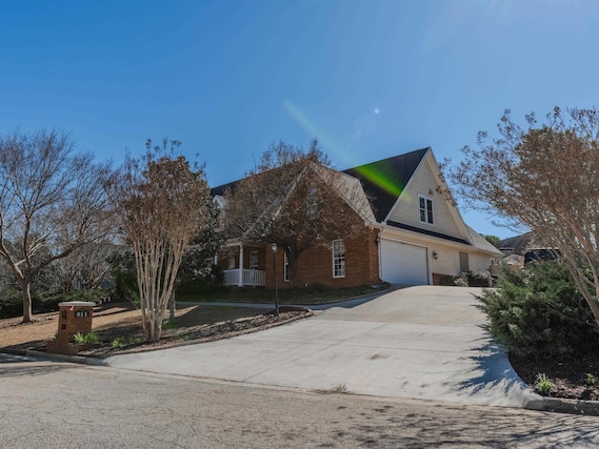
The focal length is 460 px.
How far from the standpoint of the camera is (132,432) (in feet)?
14.9

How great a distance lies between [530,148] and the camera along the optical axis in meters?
6.87

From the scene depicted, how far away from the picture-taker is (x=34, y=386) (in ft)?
23.9

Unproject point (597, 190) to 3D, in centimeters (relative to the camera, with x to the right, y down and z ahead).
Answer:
(410, -46, 647)

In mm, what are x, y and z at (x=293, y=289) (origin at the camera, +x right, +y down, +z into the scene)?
(-300, 3024, 21329)

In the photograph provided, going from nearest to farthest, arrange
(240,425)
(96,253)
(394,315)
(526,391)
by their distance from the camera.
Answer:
(240,425), (526,391), (394,315), (96,253)

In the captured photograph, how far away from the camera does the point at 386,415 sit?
218 inches

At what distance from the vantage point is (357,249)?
21.6 m

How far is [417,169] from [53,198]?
58.1 ft

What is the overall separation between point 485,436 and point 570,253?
362cm

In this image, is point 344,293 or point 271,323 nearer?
point 271,323

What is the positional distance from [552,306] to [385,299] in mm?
9681

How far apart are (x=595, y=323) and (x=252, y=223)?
14.8m

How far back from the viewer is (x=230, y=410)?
5.66 m

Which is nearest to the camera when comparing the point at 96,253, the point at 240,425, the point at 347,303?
the point at 240,425

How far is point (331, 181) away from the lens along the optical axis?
2022 cm

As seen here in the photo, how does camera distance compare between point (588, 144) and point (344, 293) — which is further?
point (344, 293)

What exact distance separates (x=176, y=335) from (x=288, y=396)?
7581 millimetres

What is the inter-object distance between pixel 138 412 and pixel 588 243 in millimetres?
6523

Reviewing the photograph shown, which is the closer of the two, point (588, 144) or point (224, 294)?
point (588, 144)

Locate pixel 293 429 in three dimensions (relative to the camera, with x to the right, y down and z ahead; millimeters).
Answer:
(-67, 2125, 4766)

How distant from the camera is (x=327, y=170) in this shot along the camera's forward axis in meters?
20.5

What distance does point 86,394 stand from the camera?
6606 mm
